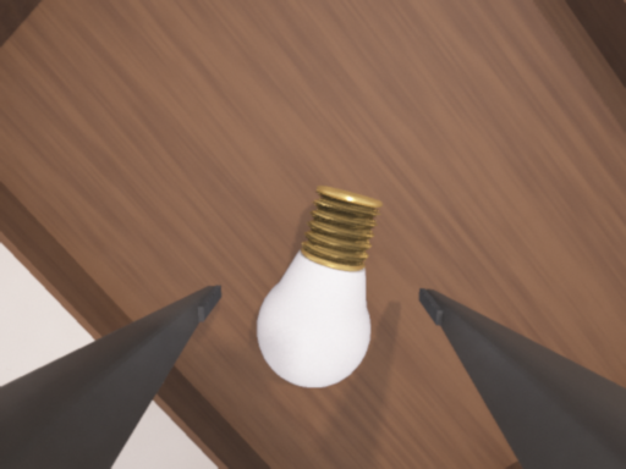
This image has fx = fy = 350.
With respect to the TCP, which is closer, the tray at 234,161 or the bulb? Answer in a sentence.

Weighing the tray against the bulb, the one closer to the hand is the bulb.

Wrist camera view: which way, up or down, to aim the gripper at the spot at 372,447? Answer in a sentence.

In image space, the end effector points at the spot at 372,447 after moving down.

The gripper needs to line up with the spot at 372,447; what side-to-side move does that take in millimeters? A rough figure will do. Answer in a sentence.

The arm's lateral step to align the jaws with the spot at 372,447 is 26 millimetres to the right.

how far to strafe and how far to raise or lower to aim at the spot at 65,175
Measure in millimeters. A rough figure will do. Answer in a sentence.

To aim the arm at the spot at 65,175, jog it 114 millimetres to the left and 42 millimetres up.

